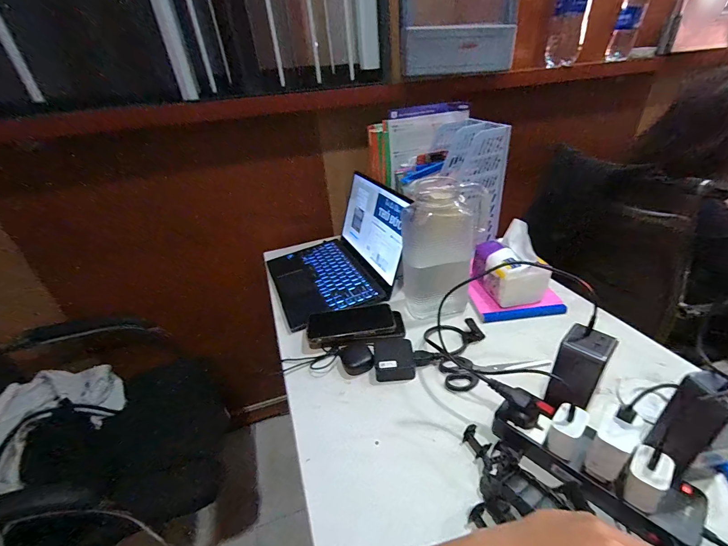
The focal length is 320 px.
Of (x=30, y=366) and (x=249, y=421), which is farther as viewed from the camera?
(x=249, y=421)

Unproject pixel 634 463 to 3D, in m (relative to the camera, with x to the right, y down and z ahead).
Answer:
(0.267, 0.189, 0.315)

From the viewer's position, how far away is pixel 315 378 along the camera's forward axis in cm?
54.4

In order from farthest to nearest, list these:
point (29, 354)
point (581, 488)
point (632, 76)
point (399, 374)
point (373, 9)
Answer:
point (632, 76) → point (29, 354) → point (373, 9) → point (399, 374) → point (581, 488)

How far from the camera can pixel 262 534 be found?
1.081 m

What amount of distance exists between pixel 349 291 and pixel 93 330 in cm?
81.4

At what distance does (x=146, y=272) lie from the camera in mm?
895

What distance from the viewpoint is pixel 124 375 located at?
1.042 meters

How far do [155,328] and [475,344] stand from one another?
3.345 feet

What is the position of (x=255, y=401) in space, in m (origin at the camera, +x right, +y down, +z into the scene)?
(-0.434, 0.518, 1.298)

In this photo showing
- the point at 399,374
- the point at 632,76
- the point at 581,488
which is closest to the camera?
the point at 581,488

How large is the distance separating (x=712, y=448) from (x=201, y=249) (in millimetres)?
1090

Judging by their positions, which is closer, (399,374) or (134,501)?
(399,374)

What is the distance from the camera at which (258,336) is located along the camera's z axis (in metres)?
1.298

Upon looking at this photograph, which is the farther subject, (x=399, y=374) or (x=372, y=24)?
(x=372, y=24)

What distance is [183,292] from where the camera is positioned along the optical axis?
106.3 cm

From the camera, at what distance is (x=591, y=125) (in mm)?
1143

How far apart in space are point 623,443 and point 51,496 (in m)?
0.888

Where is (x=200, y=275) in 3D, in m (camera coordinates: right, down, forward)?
(-0.521, 0.008, 1.043)

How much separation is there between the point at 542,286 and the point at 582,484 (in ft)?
1.150

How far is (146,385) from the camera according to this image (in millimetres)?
1059

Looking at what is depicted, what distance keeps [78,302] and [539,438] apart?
3.569 ft

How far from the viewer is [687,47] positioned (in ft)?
3.627
